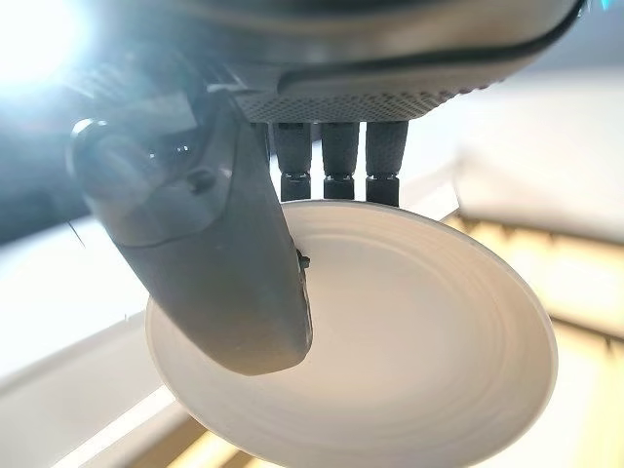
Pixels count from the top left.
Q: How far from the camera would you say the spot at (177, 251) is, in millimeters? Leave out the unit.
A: 63
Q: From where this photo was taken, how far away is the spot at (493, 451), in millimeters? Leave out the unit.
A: 148
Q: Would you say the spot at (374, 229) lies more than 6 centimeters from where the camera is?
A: yes
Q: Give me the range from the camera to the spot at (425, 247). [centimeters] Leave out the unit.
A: 10.5
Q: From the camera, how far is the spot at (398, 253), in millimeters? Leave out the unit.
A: 114
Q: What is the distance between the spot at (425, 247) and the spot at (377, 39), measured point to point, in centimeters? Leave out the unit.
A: 7.2
